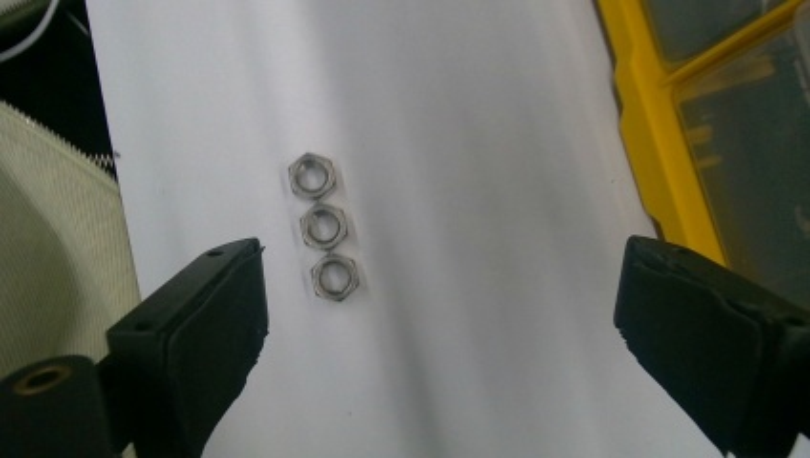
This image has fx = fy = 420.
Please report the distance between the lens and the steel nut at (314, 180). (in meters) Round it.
0.20
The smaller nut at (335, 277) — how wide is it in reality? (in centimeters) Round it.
2
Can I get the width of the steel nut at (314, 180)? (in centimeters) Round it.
2
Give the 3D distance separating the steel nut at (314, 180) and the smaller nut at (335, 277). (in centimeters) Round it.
5
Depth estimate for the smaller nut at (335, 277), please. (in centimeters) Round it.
20
